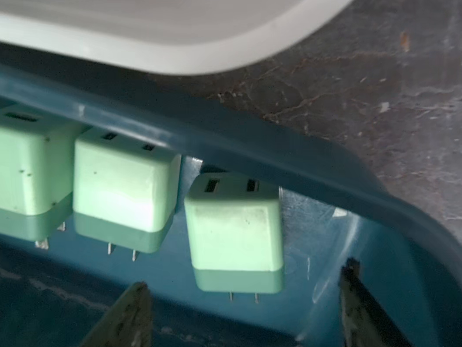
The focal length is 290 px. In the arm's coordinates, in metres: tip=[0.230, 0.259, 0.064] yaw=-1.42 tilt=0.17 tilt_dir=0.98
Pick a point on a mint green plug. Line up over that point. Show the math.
Mint green plug: pixel (234, 216)
Where the gripper would land: (252, 242)
Gap right in the image: about -0.008 m
Gap up in the image: about 0.011 m
Image right, in the arm's axes = (cos(yaw), sin(yaw)) = (cos(-1.42), sin(-1.42)) = (0.150, -0.989)
Image up, in the arm's axes = (-sin(yaw), cos(yaw)) = (0.989, 0.150)
Move = gap right * image right + gap up * image up = -0.008 * (0.150, -0.989) + 0.011 * (0.989, 0.150) = (0.010, 0.010) m
New position = tip + move = (0.230, 0.259) + (0.010, 0.010) = (0.240, 0.269) m
Distance to move = sqrt(0.010^2 + 0.010^2) = 0.014 m
Lined up before moving (within 0.02 m)? 0.014 < 0.02, so yes
